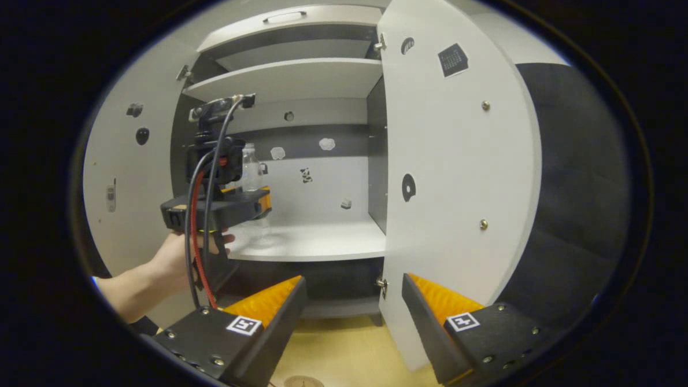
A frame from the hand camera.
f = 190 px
Estimate the distance between the camera and the point at (x=361, y=174).

64.0 cm

nearer the camera? the point at (x=498, y=157) or the point at (x=392, y=251)

The point at (x=498, y=157)

Would you say the point at (x=310, y=258) or the point at (x=367, y=85) is farther from the camera?

The point at (x=367, y=85)

How far apart, point to point, are the point at (x=310, y=258) and the point at (x=361, y=174)?

39.3 cm

Tell me the distance between the point at (x=392, y=251) and the point at (x=455, y=131).

27.3 cm

What depth would a depth sensor at the camera report for the point at (x=455, y=131)?

14.6 cm

Give the 3D distance separating the point at (x=395, y=197) and the point at (x=367, y=85).

40.5 cm

How much distance separates the camera from the point at (x=395, y=197)?

32.3 cm

